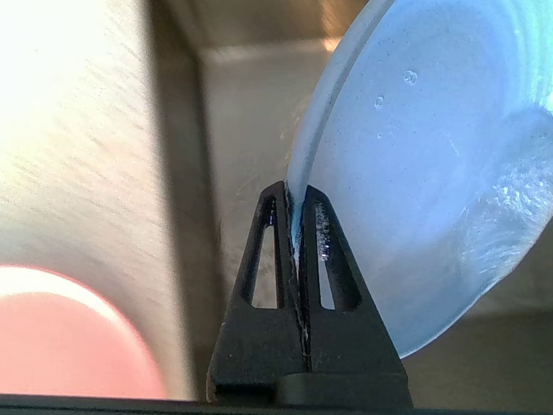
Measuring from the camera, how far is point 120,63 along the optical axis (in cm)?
26.3

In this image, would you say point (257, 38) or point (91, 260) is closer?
point (91, 260)

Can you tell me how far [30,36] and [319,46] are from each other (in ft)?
1.13

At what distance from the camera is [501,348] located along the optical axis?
0.49m

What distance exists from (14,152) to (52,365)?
15.6cm

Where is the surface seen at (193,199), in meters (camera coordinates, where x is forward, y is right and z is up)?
(0.395, -0.089, 0.009)

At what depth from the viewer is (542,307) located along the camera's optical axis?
1.661 ft

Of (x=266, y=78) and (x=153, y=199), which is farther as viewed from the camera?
(x=266, y=78)

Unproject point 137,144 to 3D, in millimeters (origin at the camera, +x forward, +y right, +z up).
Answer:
(266, -100, 45)

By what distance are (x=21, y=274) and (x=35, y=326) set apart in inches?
1.67

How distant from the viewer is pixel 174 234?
0.29m

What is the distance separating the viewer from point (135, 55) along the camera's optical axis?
0.27 metres

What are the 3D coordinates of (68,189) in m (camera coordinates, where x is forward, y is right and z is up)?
(0.258, -0.149, 0.013)

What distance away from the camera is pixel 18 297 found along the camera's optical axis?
25.9 centimetres

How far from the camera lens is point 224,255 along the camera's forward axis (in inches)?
19.32

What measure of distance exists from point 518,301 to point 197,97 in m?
0.49

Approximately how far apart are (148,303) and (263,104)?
1.028 ft

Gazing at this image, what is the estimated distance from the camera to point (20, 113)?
0.831 ft

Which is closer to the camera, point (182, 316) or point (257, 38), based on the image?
point (182, 316)

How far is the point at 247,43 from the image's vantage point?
484mm

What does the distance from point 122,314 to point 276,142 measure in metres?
0.30
